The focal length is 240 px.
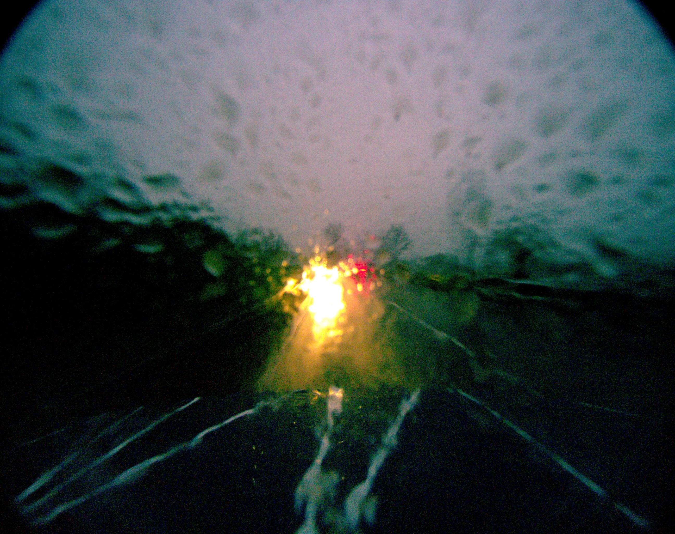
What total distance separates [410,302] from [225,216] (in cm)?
3599

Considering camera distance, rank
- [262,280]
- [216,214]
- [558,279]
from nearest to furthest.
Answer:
[262,280], [558,279], [216,214]

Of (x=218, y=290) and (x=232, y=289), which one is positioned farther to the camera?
(x=232, y=289)

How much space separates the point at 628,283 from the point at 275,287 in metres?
26.3

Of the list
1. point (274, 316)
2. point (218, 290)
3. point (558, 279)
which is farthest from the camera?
point (558, 279)

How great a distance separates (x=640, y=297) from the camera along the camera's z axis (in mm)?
13439

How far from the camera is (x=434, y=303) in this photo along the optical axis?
9.57 meters

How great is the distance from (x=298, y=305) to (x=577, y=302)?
9.37m

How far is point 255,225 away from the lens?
62.7 meters

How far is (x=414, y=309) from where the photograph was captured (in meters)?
8.60

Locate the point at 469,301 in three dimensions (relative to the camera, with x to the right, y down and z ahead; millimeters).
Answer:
(5455, 1318, 9860)

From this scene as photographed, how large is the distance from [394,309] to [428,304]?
1.67m

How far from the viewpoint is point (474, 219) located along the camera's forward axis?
1572 centimetres

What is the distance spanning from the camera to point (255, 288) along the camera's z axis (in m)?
15.9

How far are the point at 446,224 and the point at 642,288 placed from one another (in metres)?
14.0

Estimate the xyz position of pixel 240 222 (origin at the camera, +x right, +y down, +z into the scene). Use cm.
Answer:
(-1636, -774, 3934)

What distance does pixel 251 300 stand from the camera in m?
12.8

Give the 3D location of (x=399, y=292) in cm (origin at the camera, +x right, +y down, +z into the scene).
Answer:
(345, 130, 1338)

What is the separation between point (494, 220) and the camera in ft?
36.5

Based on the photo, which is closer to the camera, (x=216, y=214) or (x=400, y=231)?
(x=400, y=231)

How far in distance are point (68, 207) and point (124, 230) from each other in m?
2.94

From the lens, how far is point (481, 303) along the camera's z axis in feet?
31.7

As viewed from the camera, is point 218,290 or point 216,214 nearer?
point 218,290
